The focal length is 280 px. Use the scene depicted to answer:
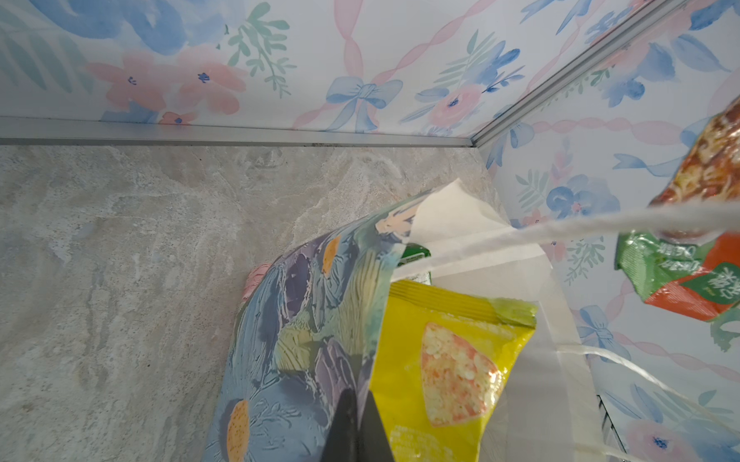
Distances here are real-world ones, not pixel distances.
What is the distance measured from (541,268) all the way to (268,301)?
19.1cm

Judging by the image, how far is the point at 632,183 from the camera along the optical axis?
0.650 m

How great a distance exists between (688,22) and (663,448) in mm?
856

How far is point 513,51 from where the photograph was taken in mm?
551

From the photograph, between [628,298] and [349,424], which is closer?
[349,424]

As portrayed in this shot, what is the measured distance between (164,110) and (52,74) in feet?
0.303

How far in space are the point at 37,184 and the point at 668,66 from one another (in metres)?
0.995

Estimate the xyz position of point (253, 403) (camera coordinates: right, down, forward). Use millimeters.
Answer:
(-60, 84, 140)

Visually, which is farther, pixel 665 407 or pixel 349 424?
pixel 665 407

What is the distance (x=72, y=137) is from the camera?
27.7cm

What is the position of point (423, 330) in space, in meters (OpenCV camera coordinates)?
(0.030, 0.053, 0.159)

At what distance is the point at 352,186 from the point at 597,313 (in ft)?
2.335

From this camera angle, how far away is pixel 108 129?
30.3 centimetres

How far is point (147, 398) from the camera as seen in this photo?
238 millimetres

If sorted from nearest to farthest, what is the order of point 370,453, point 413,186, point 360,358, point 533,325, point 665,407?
point 370,453, point 360,358, point 533,325, point 413,186, point 665,407

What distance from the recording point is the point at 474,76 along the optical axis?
0.567 m

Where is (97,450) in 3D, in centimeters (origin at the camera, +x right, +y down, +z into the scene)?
(-21.9, 16.5, 21.0)

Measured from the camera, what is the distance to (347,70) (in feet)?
1.342

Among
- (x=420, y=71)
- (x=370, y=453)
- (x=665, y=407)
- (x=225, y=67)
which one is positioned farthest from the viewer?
(x=665, y=407)

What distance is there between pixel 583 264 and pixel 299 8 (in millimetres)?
815

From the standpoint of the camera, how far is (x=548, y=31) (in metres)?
0.540

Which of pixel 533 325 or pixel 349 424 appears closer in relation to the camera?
pixel 349 424

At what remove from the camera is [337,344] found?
9.8 cm
